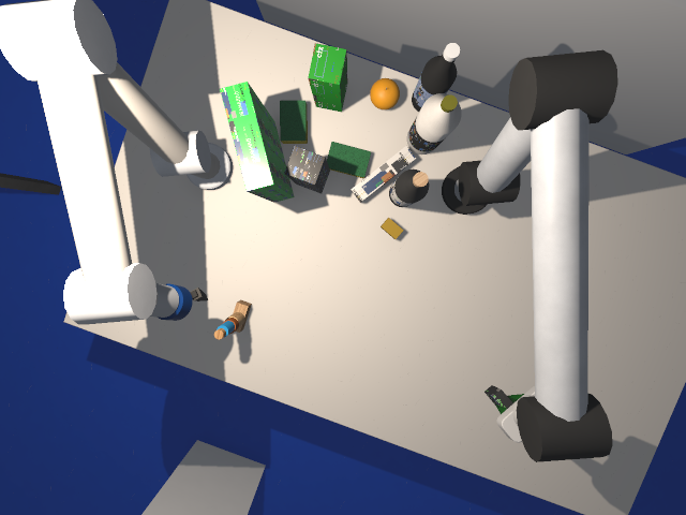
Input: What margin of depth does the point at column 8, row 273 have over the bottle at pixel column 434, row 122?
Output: 106.4 cm
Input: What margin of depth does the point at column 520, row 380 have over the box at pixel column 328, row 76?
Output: 24.2 cm
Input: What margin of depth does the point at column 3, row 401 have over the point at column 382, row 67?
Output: 85.6 cm
